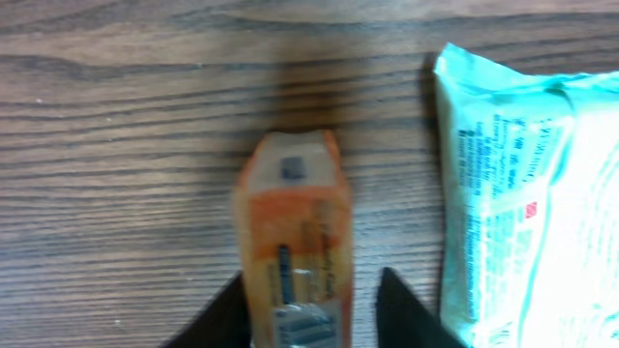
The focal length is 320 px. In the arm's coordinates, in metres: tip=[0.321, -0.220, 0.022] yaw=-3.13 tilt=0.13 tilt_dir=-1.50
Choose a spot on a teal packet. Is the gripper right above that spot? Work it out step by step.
Teal packet: at (529, 125)
Spot straight below the gripper: (308, 236)
Gap right in the picture ~ 0.058 m
Gap up in the picture ~ 0.049 m
Picture right, in the arm's axes = (cos(yaw), sin(yaw)) = (cos(-3.13), sin(-3.13)) = (-1.000, -0.012)
Picture up, in the arm's axes = (-sin(yaw), cos(yaw)) = (0.012, -1.000)
Move = gap right * picture right + gap up * picture up = 0.058 * (-1.000, -0.012) + 0.049 * (0.012, -1.000) = (-0.057, -0.050) m
Goal = tip + move = (0.321, -0.220) + (-0.057, -0.050) = (0.264, -0.270) m
Distance to move = sqrt((-0.057)**2 + (-0.050)**2) = 0.076 m
Lined up (within 0.02 m)? 0.076 >= 0.02, so no
